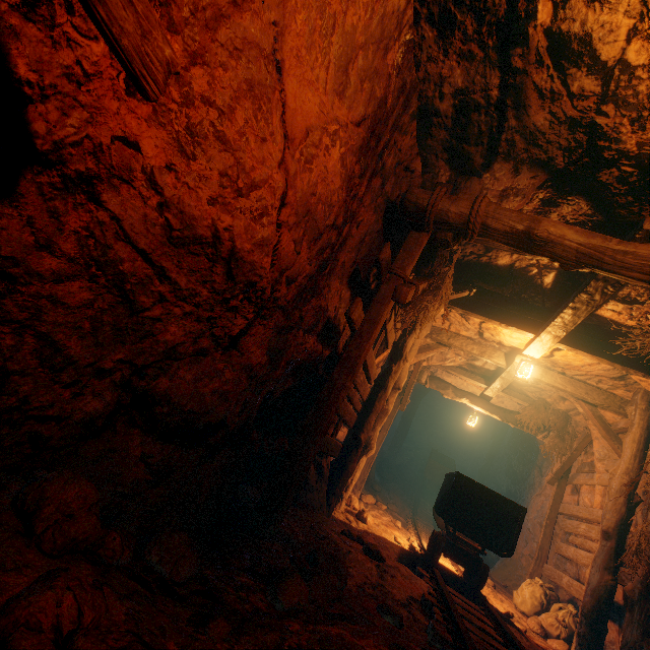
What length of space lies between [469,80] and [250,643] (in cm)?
456

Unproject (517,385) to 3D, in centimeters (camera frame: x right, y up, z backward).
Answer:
(497, -156, -840)

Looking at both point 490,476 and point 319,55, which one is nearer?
point 319,55

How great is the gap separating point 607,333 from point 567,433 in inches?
151

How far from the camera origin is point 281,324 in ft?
9.86

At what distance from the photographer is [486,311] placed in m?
5.75

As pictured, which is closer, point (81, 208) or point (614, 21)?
point (81, 208)

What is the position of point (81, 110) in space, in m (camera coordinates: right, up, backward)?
(-0.90, 0.80, -1.20)

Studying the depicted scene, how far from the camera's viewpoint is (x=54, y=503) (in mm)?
1351

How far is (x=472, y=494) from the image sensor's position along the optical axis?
5.02 m

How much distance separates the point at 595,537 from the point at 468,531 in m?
3.06

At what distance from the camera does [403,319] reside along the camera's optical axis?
545cm

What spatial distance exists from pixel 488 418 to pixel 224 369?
1961 centimetres

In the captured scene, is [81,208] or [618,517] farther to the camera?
[618,517]

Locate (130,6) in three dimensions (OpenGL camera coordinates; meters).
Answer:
(-0.50, 0.83, -0.84)

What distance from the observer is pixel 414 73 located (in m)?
3.31

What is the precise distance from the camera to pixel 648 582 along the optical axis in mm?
4098

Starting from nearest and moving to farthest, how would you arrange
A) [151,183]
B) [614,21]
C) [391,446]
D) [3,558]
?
[3,558], [151,183], [614,21], [391,446]

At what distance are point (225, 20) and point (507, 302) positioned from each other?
532 centimetres

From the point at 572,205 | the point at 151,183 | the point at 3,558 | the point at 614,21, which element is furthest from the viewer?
the point at 572,205

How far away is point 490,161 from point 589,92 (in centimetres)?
111

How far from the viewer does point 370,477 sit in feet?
38.3

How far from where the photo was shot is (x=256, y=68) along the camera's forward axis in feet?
5.89
